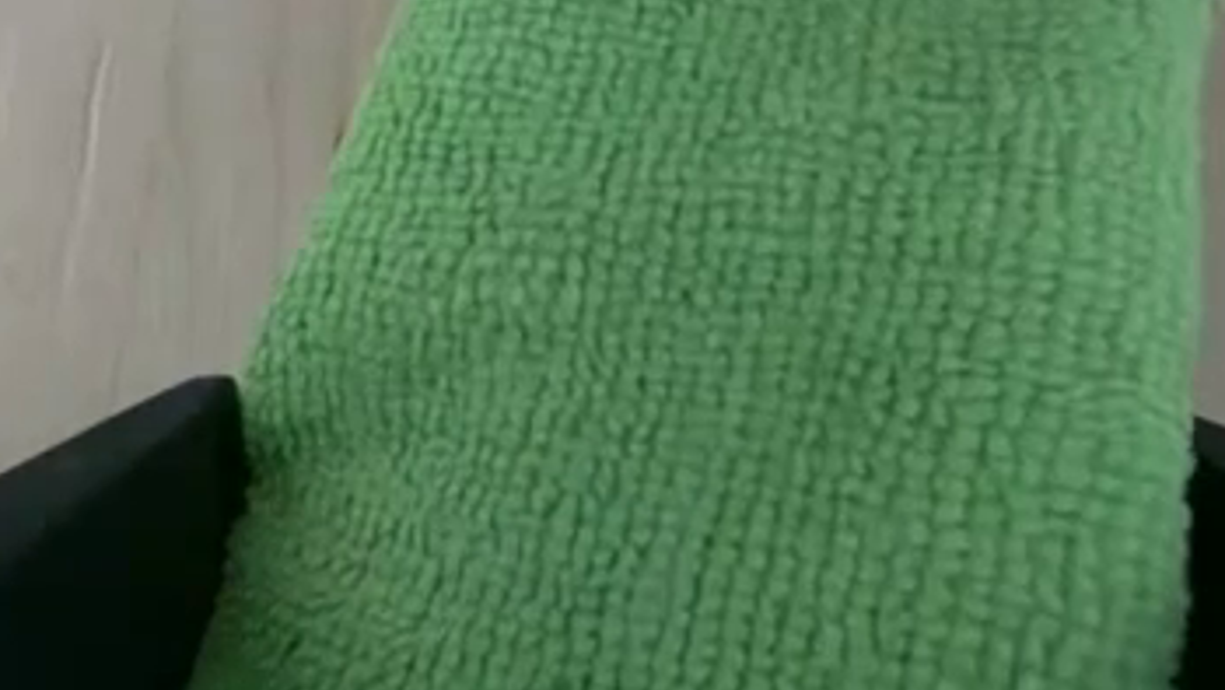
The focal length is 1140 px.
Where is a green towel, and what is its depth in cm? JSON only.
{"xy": [705, 607], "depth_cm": 8.6}
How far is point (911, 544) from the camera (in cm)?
8.5
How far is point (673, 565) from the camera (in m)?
0.09
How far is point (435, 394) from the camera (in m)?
0.10
